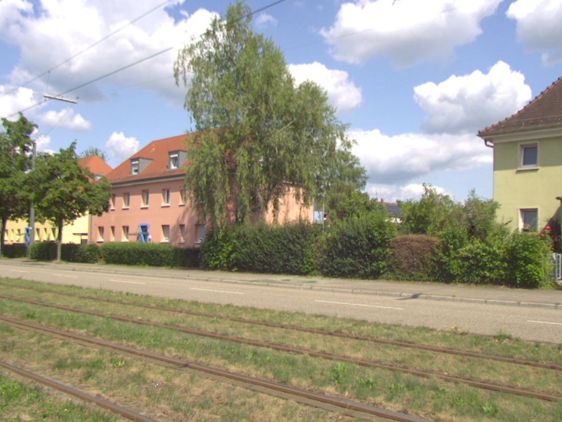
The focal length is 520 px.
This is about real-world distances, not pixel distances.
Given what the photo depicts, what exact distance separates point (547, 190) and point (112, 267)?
98.2ft

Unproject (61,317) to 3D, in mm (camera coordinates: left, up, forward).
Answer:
(5064, -2393, 12256)

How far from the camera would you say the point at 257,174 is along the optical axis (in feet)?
93.5

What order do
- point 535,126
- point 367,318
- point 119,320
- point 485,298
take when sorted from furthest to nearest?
point 535,126 → point 485,298 → point 367,318 → point 119,320

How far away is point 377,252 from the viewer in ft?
75.6

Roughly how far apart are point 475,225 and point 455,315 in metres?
14.1

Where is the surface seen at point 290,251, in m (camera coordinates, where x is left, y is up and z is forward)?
(-0.52, -2.01, 26.44)

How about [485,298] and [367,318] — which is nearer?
[367,318]

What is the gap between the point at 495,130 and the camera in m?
23.7

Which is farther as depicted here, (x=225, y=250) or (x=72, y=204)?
(x=72, y=204)

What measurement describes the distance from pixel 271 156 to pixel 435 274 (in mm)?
12063

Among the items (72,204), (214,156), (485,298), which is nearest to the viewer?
(485,298)

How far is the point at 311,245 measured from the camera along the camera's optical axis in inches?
1020

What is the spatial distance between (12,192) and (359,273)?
38.1m

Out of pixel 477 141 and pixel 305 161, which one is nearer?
pixel 477 141

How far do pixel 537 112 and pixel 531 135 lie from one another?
69.8 inches

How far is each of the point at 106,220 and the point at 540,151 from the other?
33584mm

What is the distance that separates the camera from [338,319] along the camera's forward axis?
41.2 feet

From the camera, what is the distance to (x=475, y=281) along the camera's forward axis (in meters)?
20.1

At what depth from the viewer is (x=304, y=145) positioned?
32.1 meters

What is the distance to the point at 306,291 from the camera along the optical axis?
22.0 metres

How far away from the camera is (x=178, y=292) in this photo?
71.2ft

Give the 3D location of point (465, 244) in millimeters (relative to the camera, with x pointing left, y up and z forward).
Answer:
(-7418, -1317, 20688)
